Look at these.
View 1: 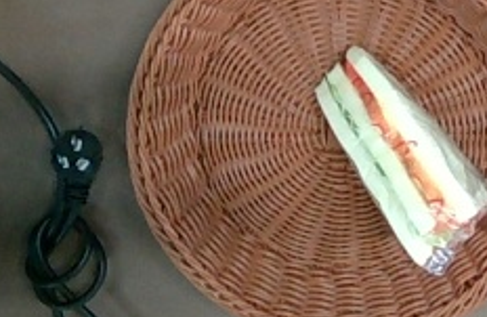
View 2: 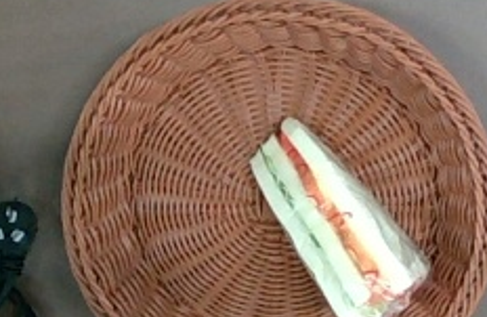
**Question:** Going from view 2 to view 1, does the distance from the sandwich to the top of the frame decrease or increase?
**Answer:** Decrease

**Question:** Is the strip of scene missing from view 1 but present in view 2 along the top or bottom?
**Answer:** Top

